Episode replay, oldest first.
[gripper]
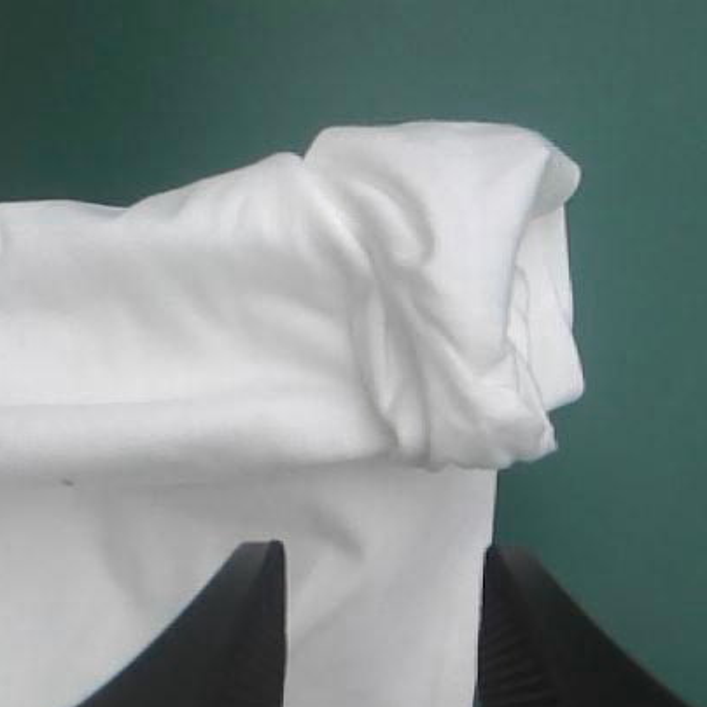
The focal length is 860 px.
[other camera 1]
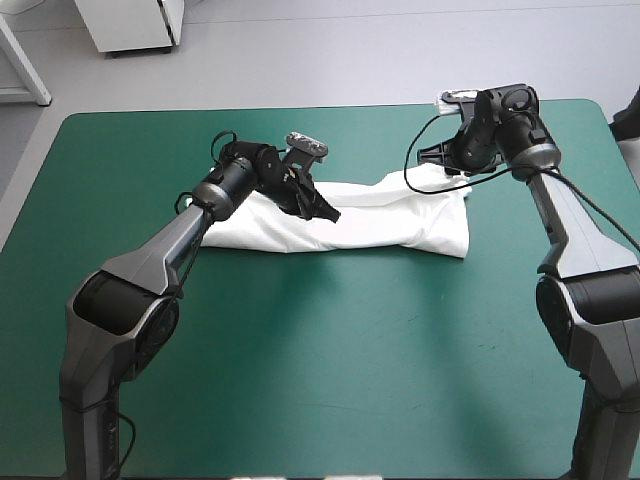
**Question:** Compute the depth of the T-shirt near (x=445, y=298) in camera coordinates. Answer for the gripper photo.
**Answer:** 16 centimetres.

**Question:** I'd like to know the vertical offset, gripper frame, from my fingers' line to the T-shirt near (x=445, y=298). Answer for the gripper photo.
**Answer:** 3 centimetres up.

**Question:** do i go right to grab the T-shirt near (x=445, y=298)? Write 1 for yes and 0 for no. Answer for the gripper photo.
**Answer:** 1

